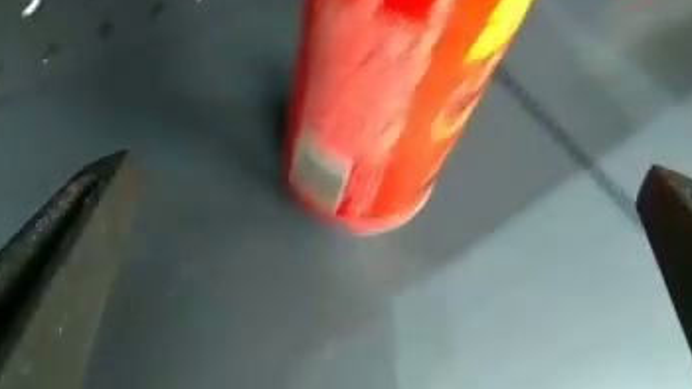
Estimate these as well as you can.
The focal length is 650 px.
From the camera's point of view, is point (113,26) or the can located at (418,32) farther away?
Point (113,26) is deeper.

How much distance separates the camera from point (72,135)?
The depth is 26.3 cm.

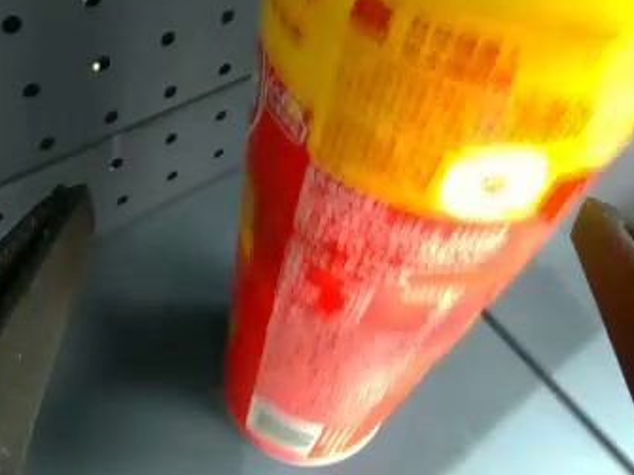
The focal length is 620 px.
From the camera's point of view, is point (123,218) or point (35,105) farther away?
Point (123,218) is deeper.

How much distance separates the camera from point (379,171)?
The depth is 9.6 cm.

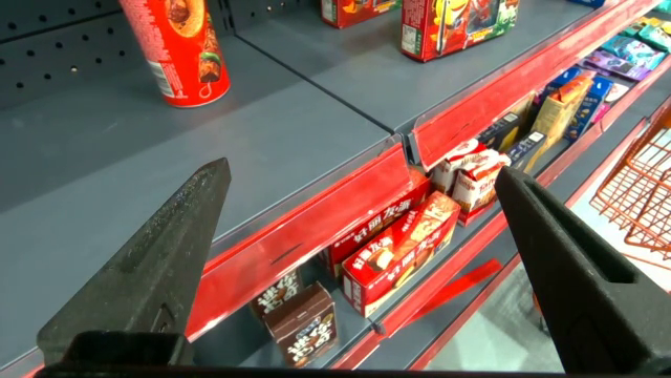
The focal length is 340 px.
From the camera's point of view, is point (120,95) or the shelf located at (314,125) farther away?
Point (120,95) is deeper.

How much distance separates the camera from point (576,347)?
The depth is 8.4 cm.

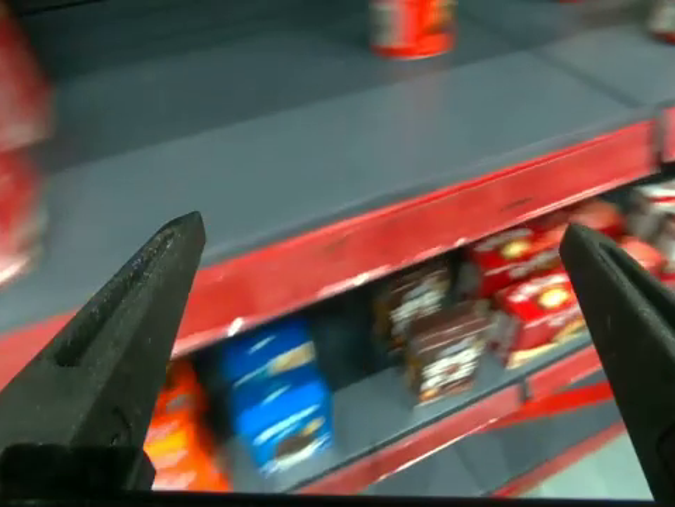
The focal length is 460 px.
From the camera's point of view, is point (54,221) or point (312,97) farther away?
Point (312,97) is deeper.

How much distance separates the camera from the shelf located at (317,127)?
The depth is 35.1 cm.

